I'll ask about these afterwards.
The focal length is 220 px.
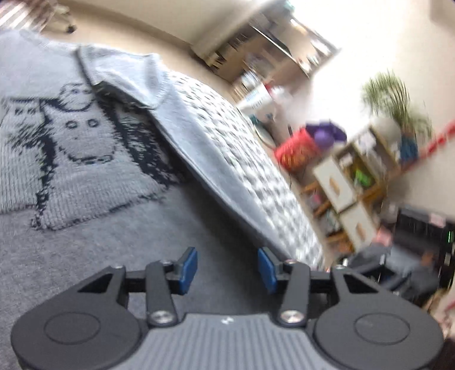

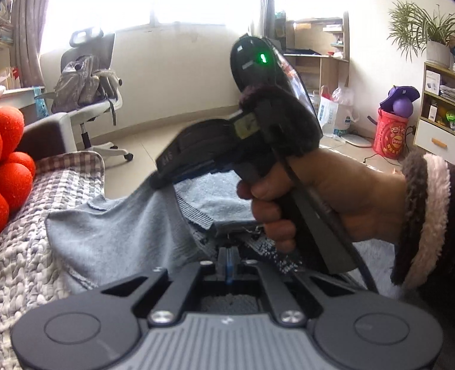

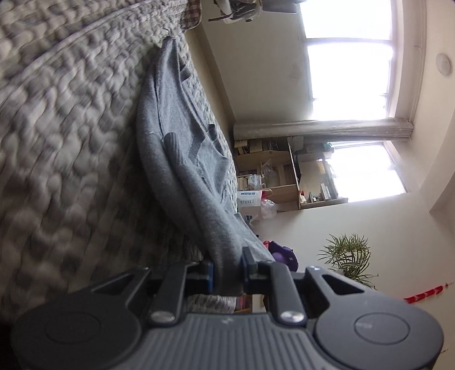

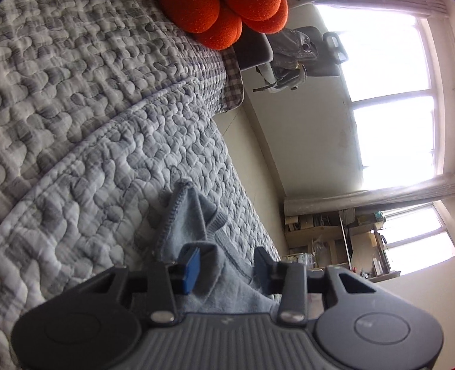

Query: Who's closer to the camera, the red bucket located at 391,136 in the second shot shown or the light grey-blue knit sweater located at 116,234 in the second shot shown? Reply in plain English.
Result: The light grey-blue knit sweater is nearer the lens.
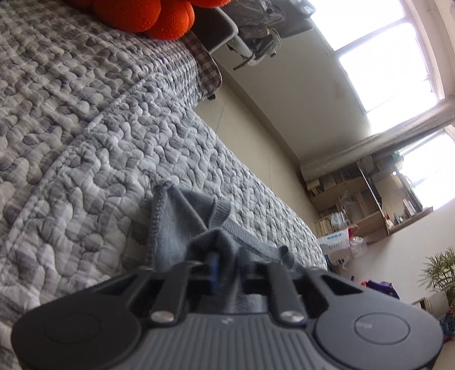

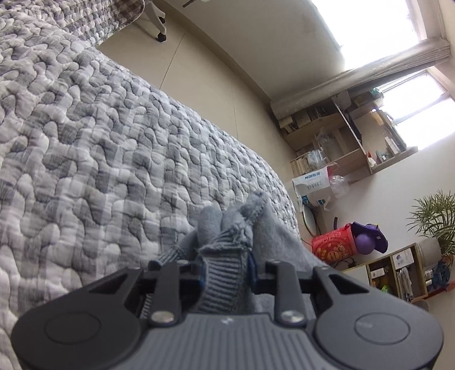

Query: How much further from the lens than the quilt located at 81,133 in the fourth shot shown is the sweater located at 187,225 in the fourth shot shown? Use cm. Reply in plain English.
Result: My estimate is 5.3 cm.
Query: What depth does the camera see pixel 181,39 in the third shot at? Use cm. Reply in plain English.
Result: Estimated at 37.1 cm.
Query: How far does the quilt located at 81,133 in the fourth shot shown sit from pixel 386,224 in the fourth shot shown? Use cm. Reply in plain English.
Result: They're about 309.4 cm apart.
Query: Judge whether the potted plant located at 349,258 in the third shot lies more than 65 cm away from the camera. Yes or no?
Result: yes
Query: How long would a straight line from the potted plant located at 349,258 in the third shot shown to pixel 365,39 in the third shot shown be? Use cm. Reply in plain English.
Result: About 230.6 cm.
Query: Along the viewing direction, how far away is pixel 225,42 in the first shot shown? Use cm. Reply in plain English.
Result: It's 206.3 cm away.
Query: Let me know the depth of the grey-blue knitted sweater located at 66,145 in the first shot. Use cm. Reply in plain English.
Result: 14.3 cm.
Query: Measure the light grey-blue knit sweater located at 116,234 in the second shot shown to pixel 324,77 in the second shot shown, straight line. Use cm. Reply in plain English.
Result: Just about 201.4 cm.
